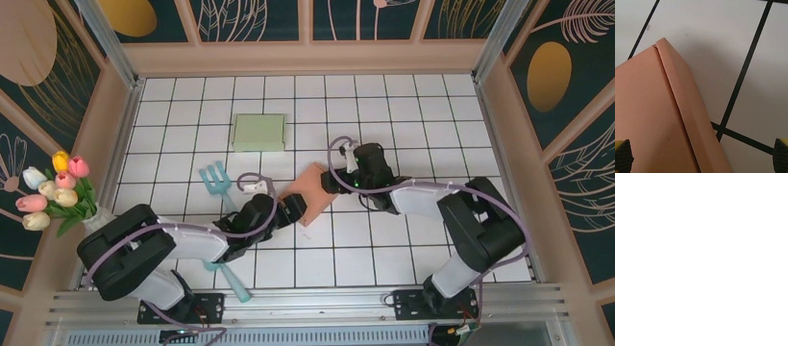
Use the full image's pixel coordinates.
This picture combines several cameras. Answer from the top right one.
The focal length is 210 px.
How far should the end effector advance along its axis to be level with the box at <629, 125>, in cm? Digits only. 2.3
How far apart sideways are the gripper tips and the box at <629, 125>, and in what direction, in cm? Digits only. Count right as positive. -4.0
